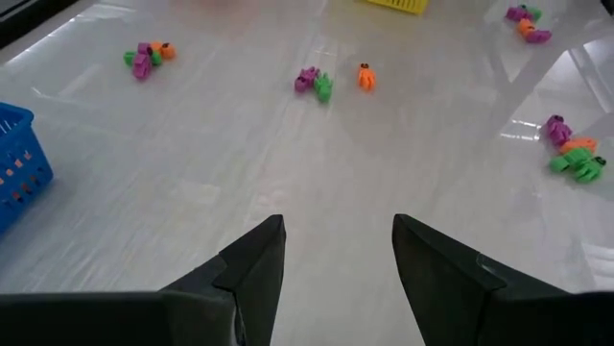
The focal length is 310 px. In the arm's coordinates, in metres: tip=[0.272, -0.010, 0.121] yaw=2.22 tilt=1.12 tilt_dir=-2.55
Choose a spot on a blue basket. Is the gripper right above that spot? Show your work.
Blue basket: at (26, 174)
Going straight down, the gripper lands at: (306, 329)
Offset right in the picture ~ -0.182 m
Offset up in the picture ~ 0.073 m
Picture right, in the arm's axes = (cos(yaw), sin(yaw)) = (cos(2.22), sin(2.22)) = (-0.605, 0.797)
Picture up, in the arm's axes = (-sin(yaw), cos(yaw)) = (-0.797, -0.605)
Move = offset right * picture right + offset up * picture up = -0.182 * (-0.605, 0.797) + 0.073 * (-0.797, -0.605) = (0.052, -0.189) m
Target = tip + move = (0.272, -0.010) + (0.052, -0.189) = (0.324, -0.199) m
Distance to move = sqrt(0.052**2 + (-0.189)**2) = 0.196 m
Lined up (within 0.02 m)? 0.196 >= 0.02, so no
